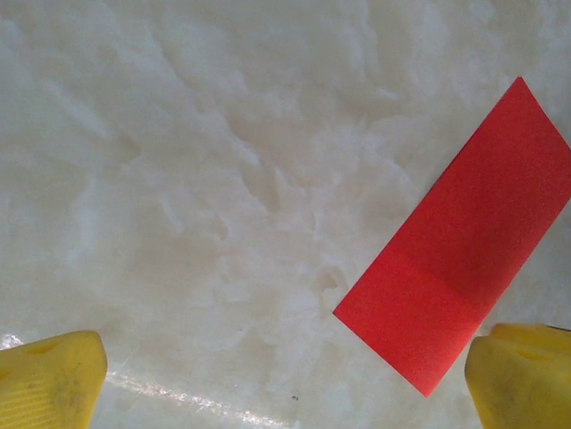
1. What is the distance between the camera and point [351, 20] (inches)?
Depth: 7.4 in.
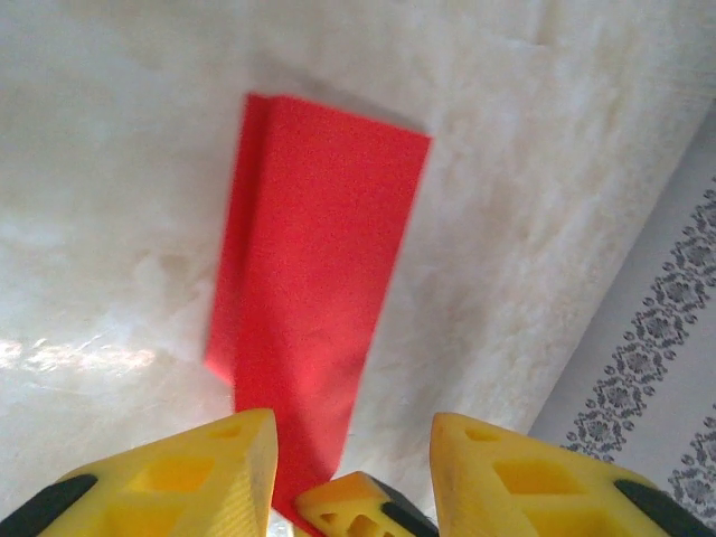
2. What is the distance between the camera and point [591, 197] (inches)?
Depth: 15.9 in.
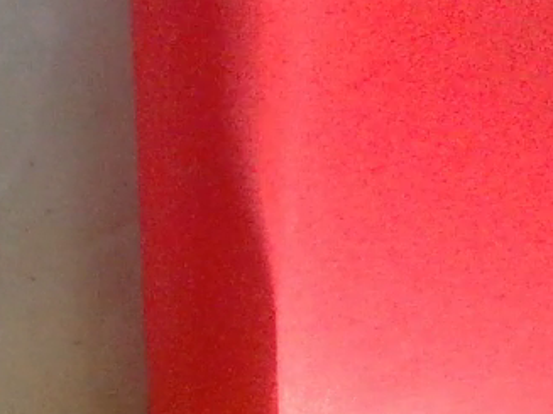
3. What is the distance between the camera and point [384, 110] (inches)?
Depth: 3.3 in.
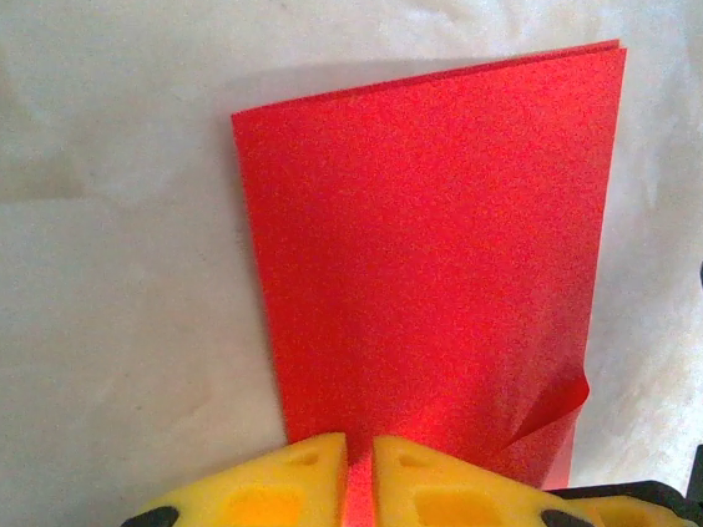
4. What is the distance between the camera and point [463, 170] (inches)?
Depth: 3.5 in.
